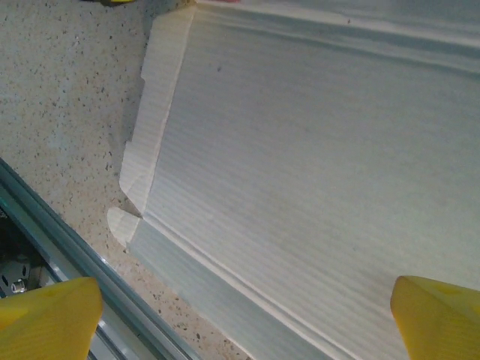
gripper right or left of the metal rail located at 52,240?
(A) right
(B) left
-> (A) right
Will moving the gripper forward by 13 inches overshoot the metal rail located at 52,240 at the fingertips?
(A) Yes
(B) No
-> (A) Yes
